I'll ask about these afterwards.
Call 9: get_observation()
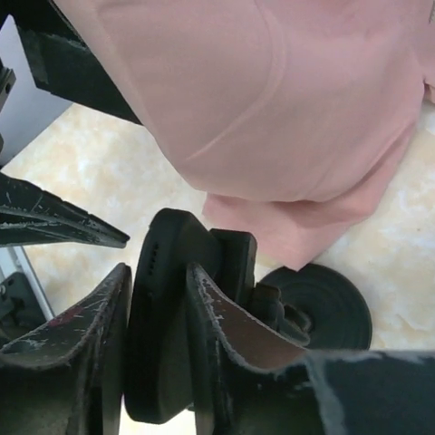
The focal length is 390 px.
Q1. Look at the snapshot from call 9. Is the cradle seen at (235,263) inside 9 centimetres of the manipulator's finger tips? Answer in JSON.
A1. {"estimate": true}

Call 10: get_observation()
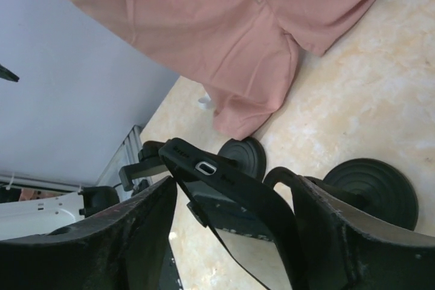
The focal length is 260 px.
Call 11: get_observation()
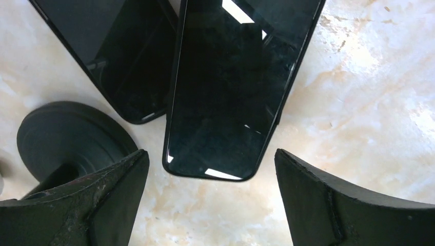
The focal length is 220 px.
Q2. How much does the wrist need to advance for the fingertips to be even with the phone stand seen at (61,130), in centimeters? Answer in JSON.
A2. {"estimate_cm": 2.9}

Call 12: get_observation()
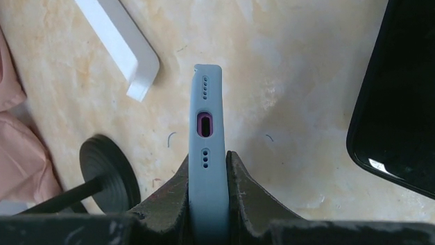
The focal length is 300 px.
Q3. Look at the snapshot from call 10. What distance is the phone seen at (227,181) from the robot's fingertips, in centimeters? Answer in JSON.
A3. {"estimate_cm": 4.1}

